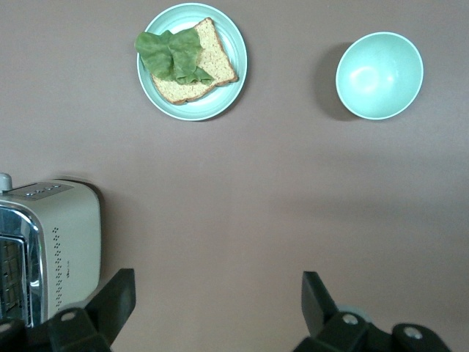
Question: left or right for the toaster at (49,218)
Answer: Left, as far as I can tell.

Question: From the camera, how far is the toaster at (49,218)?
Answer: Approximately 441mm.

